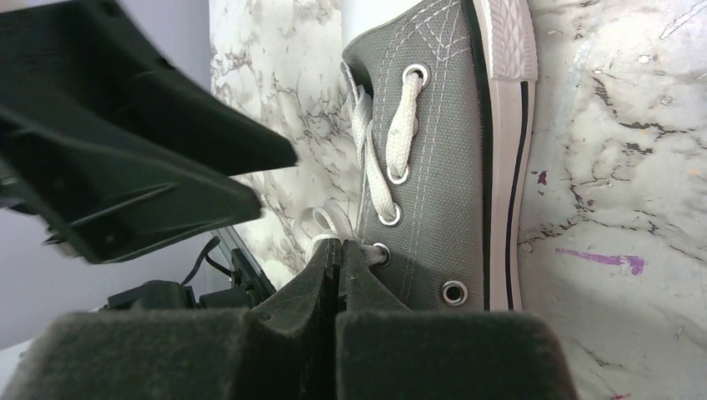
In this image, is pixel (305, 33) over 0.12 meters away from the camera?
Yes.
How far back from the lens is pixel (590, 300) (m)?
0.123 meters.
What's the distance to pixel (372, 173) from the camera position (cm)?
13.1 centimeters.
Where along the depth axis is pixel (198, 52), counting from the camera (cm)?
55.3 centimeters.
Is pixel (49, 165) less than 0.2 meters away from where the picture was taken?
Yes.
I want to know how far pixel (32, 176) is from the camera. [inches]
5.4 inches.
